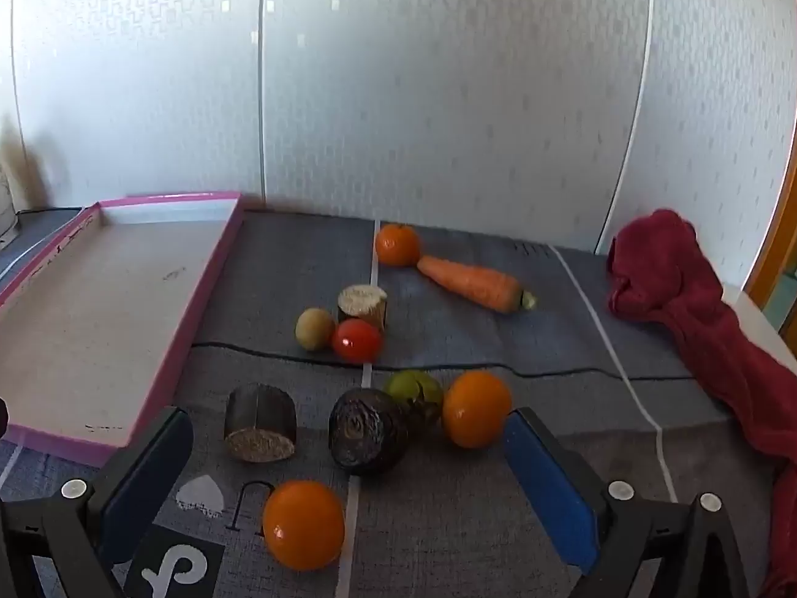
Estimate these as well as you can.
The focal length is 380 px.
> How far apart are the tomato at (356, 340) and the shallow pink-rimmed tray at (100, 309) in real space, point to point? Measure in mm. Just the number.
207
> Not the length, the width: how wide is the tomato? Measure in mm. Just the number.
30
> What's the length of the vector from the dark beet at (367, 431) to the yellowish fruit at (315, 328)? Measure in mm. Just the number.
83
> How much is the distance from the carrot at (475, 283) to the green fruit at (411, 386)? Measure in mm. Just the number.
127
> From this vantage point, how far off is the tomato? Measure in mm. Just the number.
221
